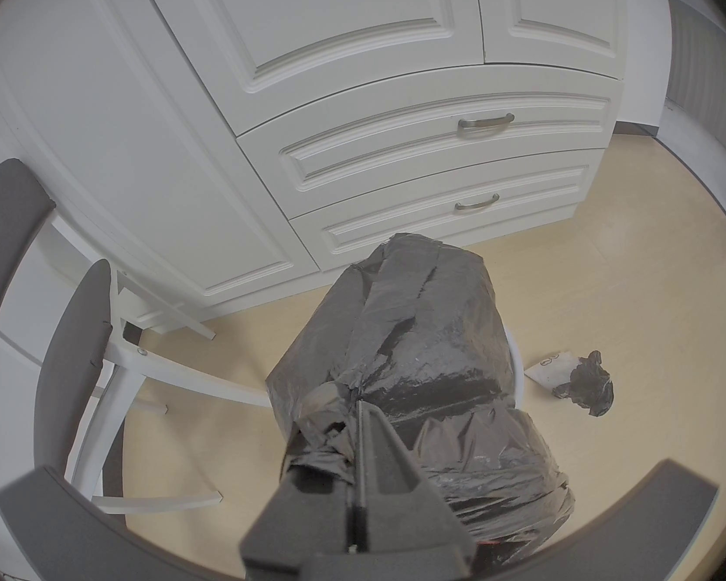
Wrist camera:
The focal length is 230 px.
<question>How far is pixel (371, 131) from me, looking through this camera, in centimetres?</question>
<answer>About 30.7cm.</answer>
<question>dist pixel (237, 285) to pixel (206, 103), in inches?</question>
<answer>About 17.5in.</answer>
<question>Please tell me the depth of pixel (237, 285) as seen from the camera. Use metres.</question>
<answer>About 0.558m.</answer>
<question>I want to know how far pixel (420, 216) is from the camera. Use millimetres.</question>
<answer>About 475mm.</answer>
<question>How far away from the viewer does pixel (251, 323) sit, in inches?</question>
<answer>About 25.7in.</answer>
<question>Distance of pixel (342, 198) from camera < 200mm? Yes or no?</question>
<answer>No.</answer>
